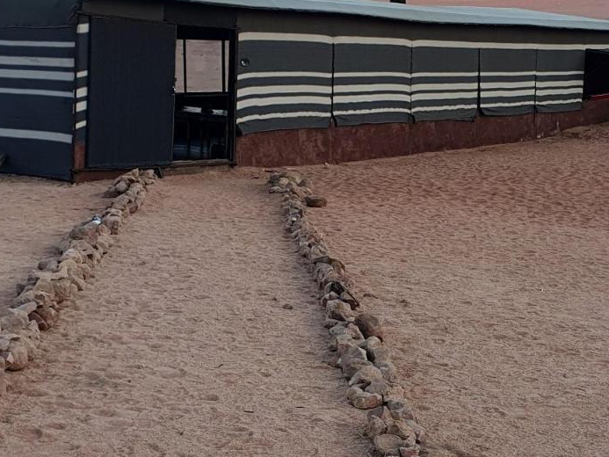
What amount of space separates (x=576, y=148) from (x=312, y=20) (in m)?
7.00

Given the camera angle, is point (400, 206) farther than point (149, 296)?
Yes

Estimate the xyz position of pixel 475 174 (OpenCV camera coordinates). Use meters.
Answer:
(2.63, -0.83, 16.13)

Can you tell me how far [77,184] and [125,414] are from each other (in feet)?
25.5

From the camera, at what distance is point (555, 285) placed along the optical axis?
28.8ft

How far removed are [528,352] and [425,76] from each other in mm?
12190

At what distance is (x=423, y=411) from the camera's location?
18.2 feet

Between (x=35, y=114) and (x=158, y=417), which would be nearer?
(x=158, y=417)

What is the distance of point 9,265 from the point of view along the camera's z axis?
8.15 metres

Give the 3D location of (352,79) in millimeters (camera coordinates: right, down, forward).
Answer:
(777, -2401, 16736)

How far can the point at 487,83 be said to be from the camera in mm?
20143

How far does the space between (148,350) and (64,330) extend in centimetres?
65

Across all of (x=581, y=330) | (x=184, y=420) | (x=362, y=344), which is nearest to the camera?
(x=184, y=420)

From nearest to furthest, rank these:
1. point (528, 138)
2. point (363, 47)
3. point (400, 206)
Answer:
point (400, 206), point (363, 47), point (528, 138)

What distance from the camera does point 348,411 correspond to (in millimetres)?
5383

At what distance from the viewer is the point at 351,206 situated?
12412 millimetres

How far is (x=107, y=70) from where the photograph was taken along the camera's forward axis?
12.7 metres

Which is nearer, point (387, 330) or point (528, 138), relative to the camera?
point (387, 330)

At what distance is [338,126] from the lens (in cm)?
1664

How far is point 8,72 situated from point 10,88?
20 centimetres

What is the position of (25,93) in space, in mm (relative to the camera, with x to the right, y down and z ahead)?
(-3483, -1687, 12753)

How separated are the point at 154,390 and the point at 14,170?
8.13 metres

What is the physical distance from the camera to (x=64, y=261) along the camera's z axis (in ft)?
25.5
